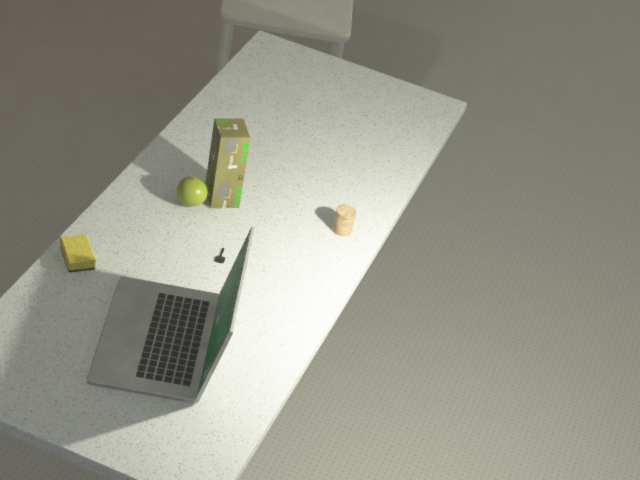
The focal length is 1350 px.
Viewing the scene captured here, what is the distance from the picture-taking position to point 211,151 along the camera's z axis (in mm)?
3161

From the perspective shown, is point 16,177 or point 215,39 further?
point 215,39

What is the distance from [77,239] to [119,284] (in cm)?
15.7

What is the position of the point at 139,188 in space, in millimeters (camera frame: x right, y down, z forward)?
(-430, -123, 3205)

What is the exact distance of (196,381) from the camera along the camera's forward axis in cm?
272.0

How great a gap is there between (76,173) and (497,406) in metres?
1.556

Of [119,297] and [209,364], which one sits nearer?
[209,364]

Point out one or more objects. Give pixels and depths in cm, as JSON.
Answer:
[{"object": "box", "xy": [227, 162], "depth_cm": 311.4}, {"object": "laptop", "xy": [167, 335], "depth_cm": 280.9}]

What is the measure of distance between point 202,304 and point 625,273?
6.469 feet

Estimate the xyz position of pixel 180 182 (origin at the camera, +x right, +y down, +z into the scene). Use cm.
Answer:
(-32.7, -13.5, 315.7)

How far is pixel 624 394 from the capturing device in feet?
12.990

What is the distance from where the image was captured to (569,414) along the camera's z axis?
12.646 feet

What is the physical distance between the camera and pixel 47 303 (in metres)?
2.844

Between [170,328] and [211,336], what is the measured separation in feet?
0.315

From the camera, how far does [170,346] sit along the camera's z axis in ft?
9.138

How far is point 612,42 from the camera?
223.00 inches

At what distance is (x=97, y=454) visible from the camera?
254.4 centimetres

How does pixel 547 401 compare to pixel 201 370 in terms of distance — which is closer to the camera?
pixel 201 370
